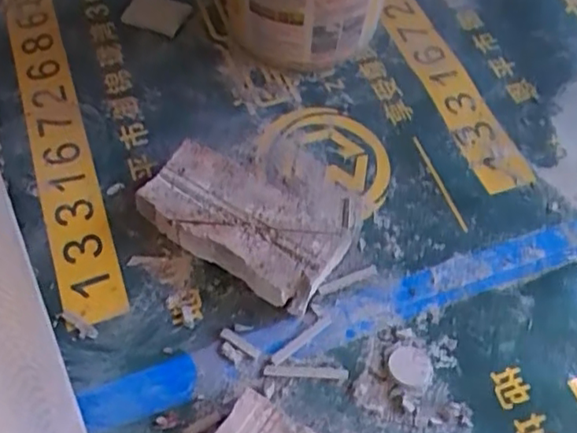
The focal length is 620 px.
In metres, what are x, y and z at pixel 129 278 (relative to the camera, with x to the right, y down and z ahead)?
(-0.169, 0.066, 0.654)

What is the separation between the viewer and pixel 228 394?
608mm

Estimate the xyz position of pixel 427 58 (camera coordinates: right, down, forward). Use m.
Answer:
(0.184, -0.208, 0.811)

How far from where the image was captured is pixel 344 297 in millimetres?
666

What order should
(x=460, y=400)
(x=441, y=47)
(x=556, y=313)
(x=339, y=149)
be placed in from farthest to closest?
(x=441, y=47) > (x=339, y=149) > (x=556, y=313) > (x=460, y=400)

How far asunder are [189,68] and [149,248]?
0.842 ft

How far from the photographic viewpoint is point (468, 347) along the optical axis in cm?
64.1

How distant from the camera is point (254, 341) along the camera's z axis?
630 mm

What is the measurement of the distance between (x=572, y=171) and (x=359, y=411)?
0.402 meters

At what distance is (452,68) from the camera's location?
83.1 cm

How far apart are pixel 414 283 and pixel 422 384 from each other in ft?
0.372

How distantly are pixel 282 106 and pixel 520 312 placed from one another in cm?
36.6

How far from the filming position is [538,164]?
782 millimetres

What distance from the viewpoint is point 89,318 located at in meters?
0.636

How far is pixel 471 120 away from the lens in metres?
0.807

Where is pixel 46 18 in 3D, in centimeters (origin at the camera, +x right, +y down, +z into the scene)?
(-32.3, -26.4, 81.4)

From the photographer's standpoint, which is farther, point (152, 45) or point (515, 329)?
point (152, 45)

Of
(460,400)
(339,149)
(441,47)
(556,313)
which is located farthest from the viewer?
(441,47)

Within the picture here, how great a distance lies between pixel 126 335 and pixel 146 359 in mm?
33

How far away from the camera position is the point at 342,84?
789mm

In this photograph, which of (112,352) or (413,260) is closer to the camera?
(112,352)

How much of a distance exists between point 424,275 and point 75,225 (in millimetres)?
392

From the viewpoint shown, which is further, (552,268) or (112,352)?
(552,268)
